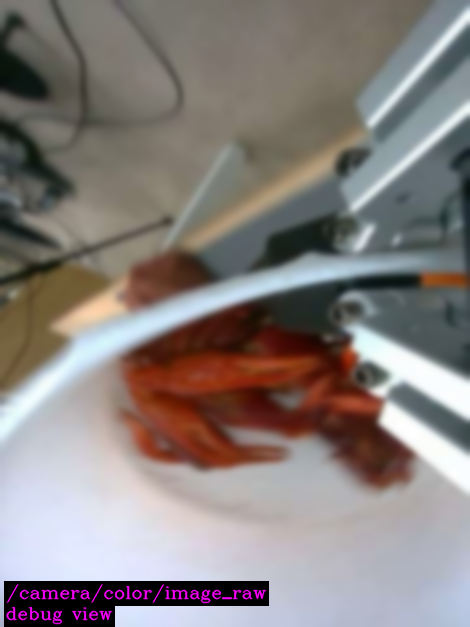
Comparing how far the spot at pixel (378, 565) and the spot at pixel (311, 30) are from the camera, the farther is the spot at pixel (311, 30).
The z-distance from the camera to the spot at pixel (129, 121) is 107.2 centimeters.
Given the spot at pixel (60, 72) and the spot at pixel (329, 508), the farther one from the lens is the spot at pixel (60, 72).
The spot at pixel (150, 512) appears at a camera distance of 18.4 centimeters.
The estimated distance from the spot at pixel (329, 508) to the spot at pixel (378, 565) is 3.4 centimeters.
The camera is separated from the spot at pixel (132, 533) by 17.8 centimeters.
